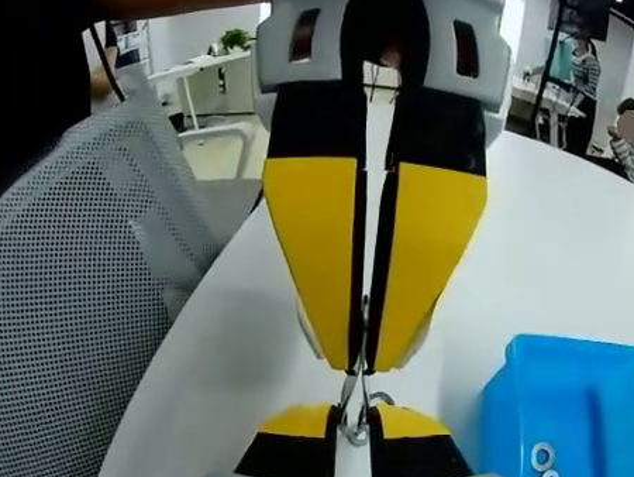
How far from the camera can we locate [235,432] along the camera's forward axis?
139 mm

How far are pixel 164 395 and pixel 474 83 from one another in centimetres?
21.7

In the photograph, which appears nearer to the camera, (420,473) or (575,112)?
(420,473)

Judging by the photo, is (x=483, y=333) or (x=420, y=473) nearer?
(x=420, y=473)

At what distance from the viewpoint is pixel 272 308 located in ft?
0.681

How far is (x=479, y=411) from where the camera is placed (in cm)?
13.7

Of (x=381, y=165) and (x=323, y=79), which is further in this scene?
(x=381, y=165)

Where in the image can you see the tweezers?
(355,408)

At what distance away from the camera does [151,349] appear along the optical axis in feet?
0.680

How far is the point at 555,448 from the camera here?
103 millimetres

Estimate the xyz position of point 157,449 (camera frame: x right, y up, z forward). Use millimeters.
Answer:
(-102, -119, 126)

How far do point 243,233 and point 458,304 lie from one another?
0.197 metres

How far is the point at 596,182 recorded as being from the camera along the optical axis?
15.73 inches

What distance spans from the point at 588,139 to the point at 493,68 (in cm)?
251.5

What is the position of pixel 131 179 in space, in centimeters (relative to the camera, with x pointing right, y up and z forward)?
(-15.0, 5.0, 20.5)

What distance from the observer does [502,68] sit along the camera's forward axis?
0.061 m

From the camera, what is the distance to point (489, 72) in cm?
6.2

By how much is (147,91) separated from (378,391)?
0.295m
